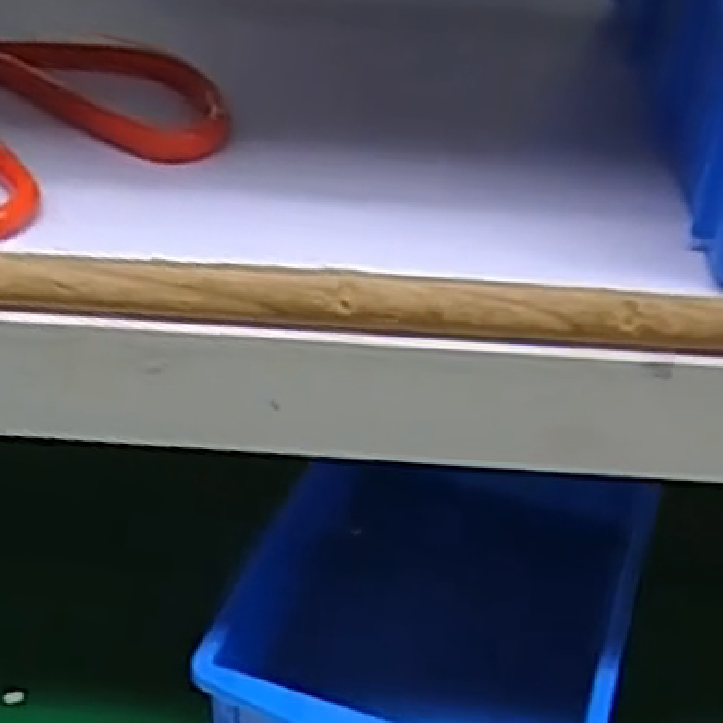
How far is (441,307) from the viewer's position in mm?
302

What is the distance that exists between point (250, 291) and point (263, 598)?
0.629 ft

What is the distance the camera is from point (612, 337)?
306mm

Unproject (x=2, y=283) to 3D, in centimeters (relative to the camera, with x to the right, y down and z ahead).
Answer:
(-8.4, -1.8, 29.7)

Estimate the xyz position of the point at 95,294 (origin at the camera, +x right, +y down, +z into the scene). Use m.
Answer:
(-0.063, -0.016, 0.301)

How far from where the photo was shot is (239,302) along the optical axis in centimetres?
30.0

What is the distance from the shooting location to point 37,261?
11.66 inches

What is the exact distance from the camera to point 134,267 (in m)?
0.301

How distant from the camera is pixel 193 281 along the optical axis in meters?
0.299

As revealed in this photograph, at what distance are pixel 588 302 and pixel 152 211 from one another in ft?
0.425

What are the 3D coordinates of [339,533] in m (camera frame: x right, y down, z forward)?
(-0.009, 0.072, 0.530)

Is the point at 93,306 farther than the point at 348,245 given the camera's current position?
No

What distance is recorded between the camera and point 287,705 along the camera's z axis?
0.398m

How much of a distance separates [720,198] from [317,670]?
292 mm

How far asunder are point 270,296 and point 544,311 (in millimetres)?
64

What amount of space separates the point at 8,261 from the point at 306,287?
69mm

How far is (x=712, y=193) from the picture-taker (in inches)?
11.99

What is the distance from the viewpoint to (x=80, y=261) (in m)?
0.299

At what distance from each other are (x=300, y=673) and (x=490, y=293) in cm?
27.0
